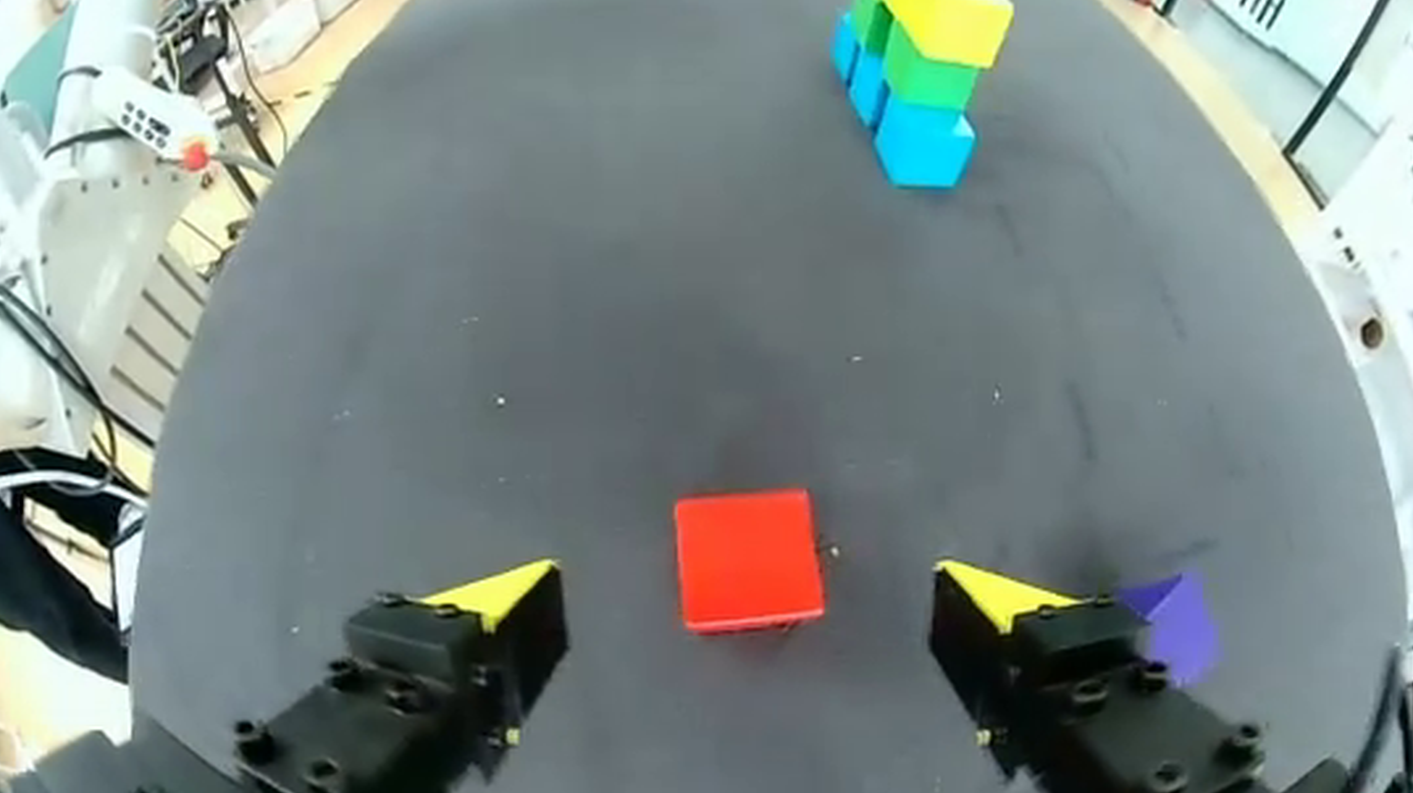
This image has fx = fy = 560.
<question>For my lab report, what is the width of the loose red cube seen at (749, 560)? [cm] Just the number.</question>
<answer>3.1</answer>
<question>Looking at this photo, what's the depth of the purple cube seen at (1172, 618)? [cm] Just the number.</question>
<answer>11.3</answer>
<question>How much is the distance from the loose red cube seen at (749, 560) to the purple cube seen at (1172, 618)? [cm] Just the number.</question>
<answer>11.9</answer>
<question>How far off is the loose red cube seen at (749, 560) from whoever took this picture? [cm] Just the number.</question>
<answer>11.6</answer>
